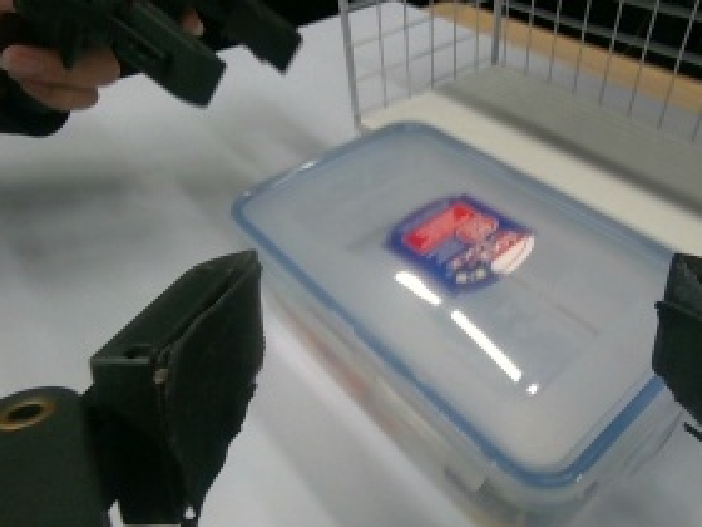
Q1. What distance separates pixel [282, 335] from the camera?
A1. The camera is separated from pixel [282, 335] by 11.2in.

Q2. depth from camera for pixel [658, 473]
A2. The range from the camera to pixel [658, 473] is 8.2in.

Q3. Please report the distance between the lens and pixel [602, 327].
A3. The distance from the camera to pixel [602, 327] is 7.2in.

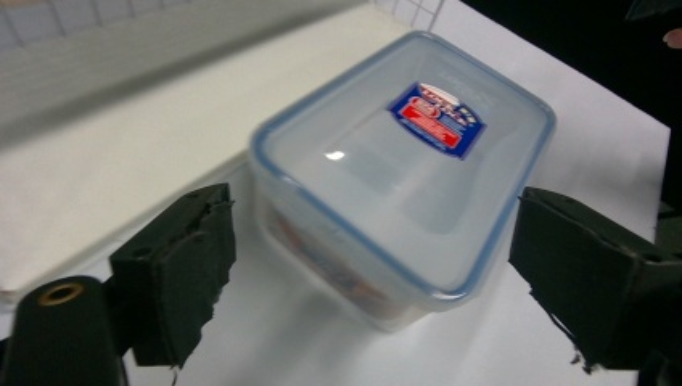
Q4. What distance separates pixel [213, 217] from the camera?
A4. The camera is separated from pixel [213, 217] by 3.2in.

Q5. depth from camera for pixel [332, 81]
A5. The range from the camera to pixel [332, 81] is 7.8in.

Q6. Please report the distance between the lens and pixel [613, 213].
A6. The distance from the camera to pixel [613, 213] is 11.8in.

